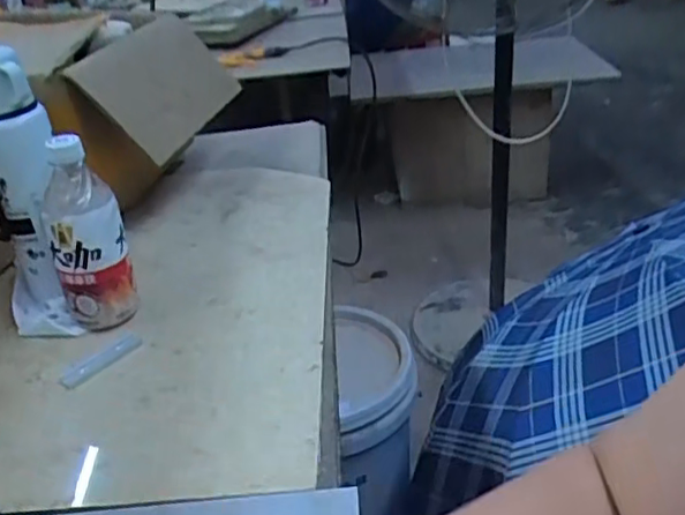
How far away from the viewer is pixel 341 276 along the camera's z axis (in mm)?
1948

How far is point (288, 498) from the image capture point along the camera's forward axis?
0.487 meters

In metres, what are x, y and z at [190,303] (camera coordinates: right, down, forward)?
(-0.154, 0.046, 0.705)

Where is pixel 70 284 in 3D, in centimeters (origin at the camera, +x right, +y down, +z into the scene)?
(-25.6, 2.6, 65.4)

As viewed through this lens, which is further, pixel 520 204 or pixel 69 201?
pixel 520 204

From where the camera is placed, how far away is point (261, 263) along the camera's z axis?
74.8cm

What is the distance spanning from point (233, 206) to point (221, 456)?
0.428 metres

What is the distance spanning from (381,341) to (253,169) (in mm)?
366

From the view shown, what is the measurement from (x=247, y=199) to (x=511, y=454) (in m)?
0.449

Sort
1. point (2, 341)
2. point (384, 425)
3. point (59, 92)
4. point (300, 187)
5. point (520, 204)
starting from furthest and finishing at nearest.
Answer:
point (520, 204) > point (384, 425) > point (300, 187) > point (59, 92) > point (2, 341)

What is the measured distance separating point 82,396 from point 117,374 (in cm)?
3.5

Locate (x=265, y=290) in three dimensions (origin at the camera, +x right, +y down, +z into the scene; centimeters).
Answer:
(-7.8, 3.3, 70.7)

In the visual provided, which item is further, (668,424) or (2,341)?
(2,341)

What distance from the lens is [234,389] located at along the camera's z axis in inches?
23.14

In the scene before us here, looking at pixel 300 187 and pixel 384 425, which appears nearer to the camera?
pixel 300 187

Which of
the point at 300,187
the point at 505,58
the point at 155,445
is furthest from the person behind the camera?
the point at 505,58

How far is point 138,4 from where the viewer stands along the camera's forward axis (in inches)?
78.63

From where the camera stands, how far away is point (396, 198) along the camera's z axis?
2417 millimetres

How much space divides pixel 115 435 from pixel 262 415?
11.9 centimetres

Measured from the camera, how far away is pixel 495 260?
167.6 cm

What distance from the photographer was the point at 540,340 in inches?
34.18

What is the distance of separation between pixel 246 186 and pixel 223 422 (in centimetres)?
45.3

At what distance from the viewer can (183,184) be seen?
982mm
